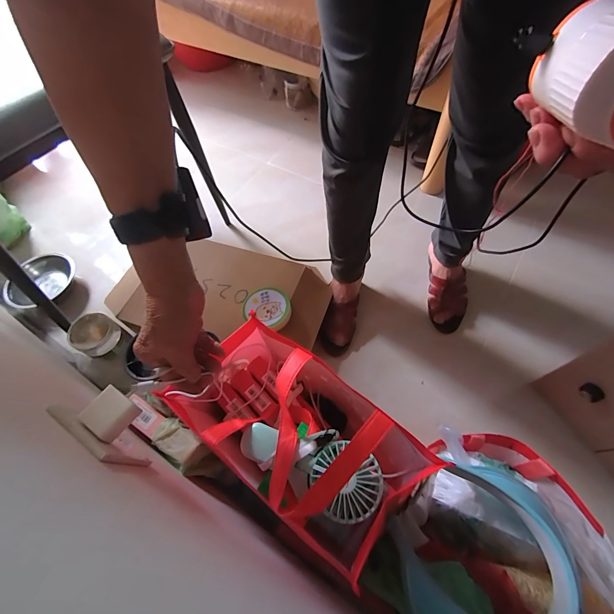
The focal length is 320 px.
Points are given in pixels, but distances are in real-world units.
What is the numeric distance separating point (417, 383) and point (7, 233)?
46.60 inches

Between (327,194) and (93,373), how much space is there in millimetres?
576

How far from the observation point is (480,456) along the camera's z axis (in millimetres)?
488

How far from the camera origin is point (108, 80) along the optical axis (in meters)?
0.202

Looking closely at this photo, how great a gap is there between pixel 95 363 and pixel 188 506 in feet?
1.705

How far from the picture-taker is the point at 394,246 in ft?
3.292

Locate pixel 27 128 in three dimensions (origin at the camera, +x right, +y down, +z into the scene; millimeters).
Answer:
(-422, -270, 480)

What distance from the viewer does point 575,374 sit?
0.555m

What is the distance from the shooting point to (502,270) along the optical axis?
79.9 centimetres

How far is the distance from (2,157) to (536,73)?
2.197 feet

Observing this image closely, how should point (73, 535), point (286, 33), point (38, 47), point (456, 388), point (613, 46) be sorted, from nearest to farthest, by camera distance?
point (613, 46)
point (38, 47)
point (456, 388)
point (73, 535)
point (286, 33)

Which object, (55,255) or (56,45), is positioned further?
(55,255)

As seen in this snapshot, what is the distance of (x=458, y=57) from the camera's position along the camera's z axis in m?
0.426

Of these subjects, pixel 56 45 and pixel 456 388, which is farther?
pixel 456 388

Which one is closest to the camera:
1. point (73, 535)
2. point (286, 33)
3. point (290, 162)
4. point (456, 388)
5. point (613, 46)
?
point (613, 46)

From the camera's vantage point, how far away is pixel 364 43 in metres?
0.346

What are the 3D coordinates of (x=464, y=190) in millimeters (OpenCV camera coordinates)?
(281, -207, 566)

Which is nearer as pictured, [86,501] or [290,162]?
[86,501]

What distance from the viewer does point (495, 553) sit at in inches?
17.98

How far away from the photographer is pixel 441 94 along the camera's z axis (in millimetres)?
753

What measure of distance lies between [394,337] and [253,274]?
0.351 m

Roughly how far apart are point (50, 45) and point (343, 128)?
0.317m

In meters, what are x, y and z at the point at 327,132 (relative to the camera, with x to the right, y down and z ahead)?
(0.030, -0.257, 0.467)
